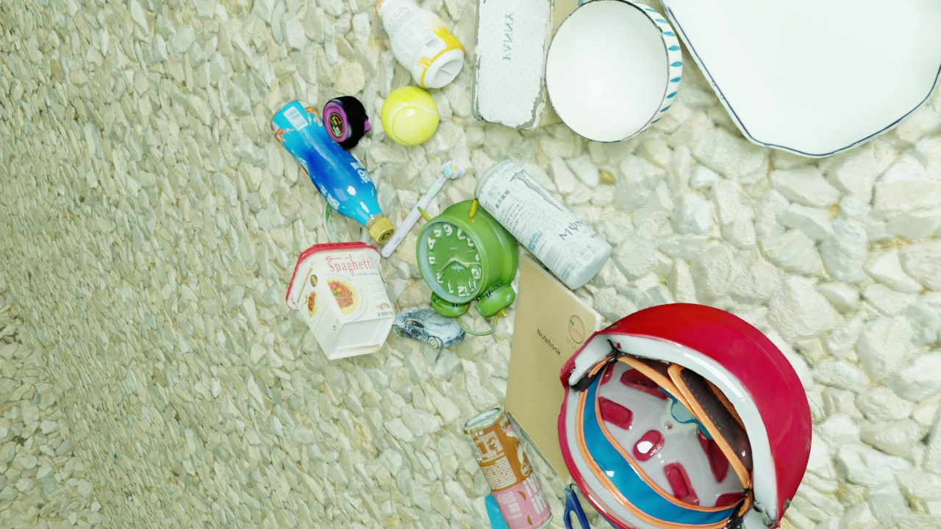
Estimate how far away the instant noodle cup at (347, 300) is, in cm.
87.1
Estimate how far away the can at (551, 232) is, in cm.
68.4
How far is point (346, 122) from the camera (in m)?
0.822
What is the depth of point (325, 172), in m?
0.832
